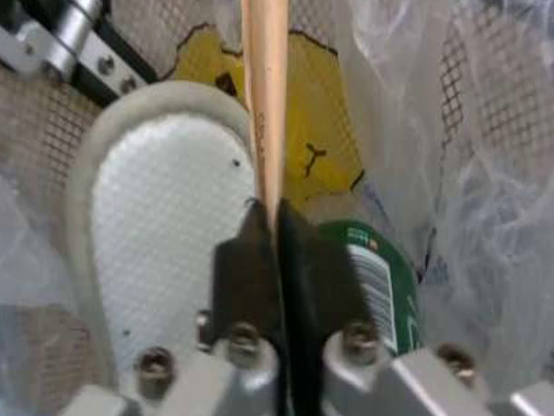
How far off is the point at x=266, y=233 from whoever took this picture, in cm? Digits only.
12.3
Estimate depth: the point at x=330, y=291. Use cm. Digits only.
10.5
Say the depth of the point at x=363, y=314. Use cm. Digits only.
10.0
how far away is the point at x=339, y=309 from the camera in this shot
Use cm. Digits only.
10.1
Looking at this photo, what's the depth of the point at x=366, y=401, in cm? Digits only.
8.6
